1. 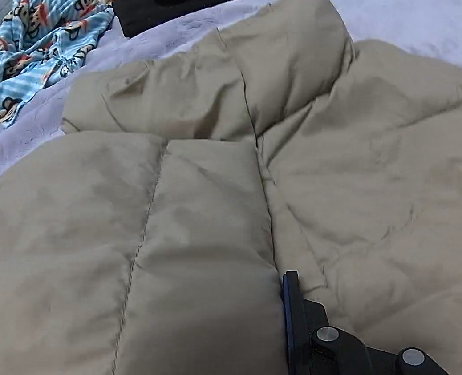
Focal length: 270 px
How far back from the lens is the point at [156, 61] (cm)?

19 cm

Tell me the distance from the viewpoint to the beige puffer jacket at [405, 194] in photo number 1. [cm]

14 cm

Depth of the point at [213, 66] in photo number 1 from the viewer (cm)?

17 cm

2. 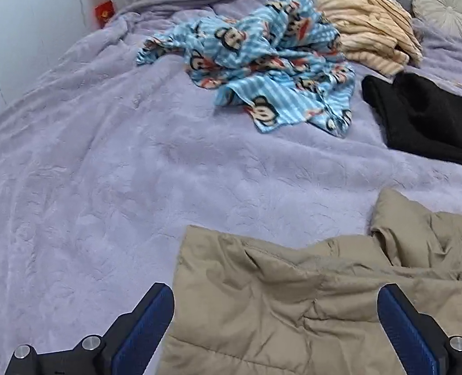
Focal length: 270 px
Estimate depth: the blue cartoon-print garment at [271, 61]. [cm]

49 cm

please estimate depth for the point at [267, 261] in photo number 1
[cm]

11 cm

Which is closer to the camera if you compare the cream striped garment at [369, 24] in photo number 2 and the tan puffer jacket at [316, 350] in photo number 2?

The tan puffer jacket

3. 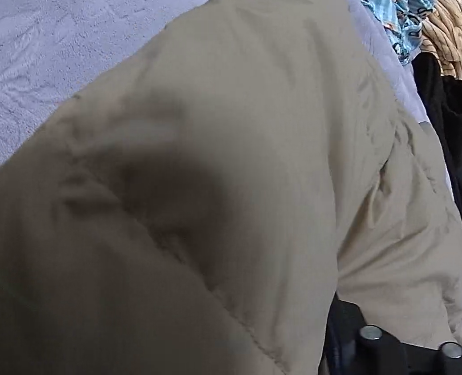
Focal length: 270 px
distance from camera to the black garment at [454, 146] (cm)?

40 cm

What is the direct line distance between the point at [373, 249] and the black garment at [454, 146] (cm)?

44 cm

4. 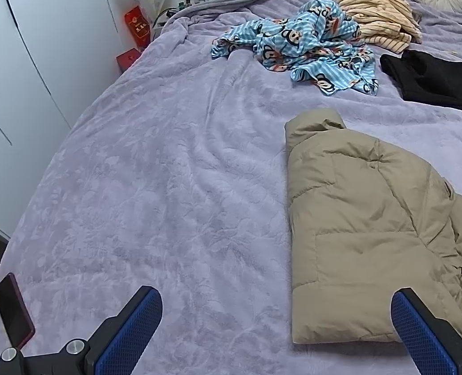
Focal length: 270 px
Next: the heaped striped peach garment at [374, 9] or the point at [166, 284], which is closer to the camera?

The point at [166, 284]

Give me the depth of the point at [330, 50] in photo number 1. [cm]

17 cm

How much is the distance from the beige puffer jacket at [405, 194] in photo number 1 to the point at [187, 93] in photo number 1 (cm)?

15 cm

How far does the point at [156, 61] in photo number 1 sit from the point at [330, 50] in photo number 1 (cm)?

13 cm

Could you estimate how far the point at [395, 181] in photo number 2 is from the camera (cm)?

35 cm

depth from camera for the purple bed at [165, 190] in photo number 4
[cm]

50 cm

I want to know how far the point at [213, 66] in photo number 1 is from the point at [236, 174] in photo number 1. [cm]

8 cm

